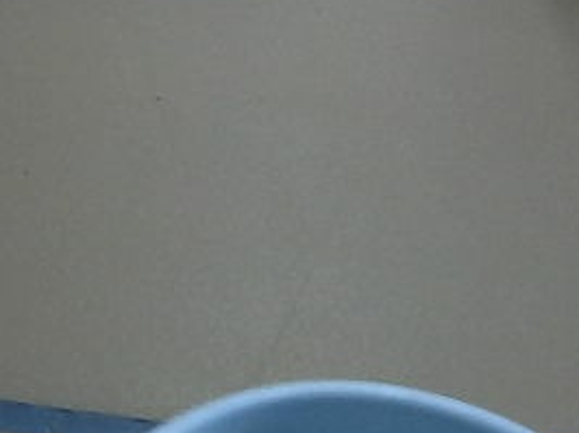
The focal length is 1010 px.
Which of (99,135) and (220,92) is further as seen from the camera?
(220,92)

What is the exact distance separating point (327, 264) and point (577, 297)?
7.8 centimetres

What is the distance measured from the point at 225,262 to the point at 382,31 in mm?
170

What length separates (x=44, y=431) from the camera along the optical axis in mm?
252

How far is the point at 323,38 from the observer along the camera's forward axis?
1.405 feet

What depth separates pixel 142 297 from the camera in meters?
0.295

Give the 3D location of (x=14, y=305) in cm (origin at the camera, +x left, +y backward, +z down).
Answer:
(7.9, -28.5, 2.6)

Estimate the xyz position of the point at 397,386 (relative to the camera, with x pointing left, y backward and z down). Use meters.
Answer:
(-0.030, -0.282, 0.047)

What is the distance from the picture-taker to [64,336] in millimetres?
279

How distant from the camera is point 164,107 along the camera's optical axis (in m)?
0.373

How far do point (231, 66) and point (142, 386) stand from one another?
0.561ft

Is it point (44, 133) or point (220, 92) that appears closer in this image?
point (44, 133)

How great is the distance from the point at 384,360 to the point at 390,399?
0.351ft

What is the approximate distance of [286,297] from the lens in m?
0.303

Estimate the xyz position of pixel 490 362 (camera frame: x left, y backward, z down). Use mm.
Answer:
(-57, -294, 42)

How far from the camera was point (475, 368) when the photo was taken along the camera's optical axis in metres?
0.291

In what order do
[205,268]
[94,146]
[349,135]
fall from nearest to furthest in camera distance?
[205,268]
[94,146]
[349,135]

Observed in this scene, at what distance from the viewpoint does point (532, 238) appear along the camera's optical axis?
341 millimetres

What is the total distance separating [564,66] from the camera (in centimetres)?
43.5

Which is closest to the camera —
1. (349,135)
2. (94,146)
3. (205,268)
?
(205,268)

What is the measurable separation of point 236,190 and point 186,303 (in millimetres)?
58

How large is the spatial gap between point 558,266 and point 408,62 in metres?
0.126

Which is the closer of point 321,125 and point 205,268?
point 205,268
